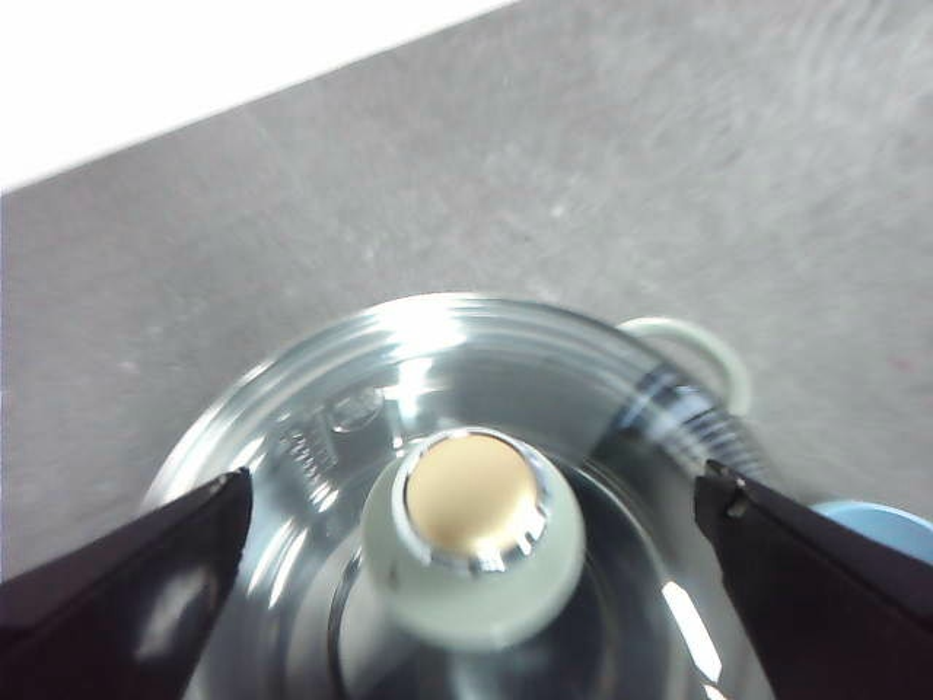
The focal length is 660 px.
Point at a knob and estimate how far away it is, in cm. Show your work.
Position in the image: (473, 534)
Edges: (416, 448), (531, 633)
Apparent size = sqrt((531 - 416)^2 + (633 - 448)^2) = 218 px
Physical size ≈ 6.4 cm
Distance from the camera = focal length * physical size / apparent size = 660 * 6.4 / 218 = 19.4 cm
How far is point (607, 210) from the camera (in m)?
0.530
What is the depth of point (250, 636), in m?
0.264
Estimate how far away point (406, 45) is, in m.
0.667
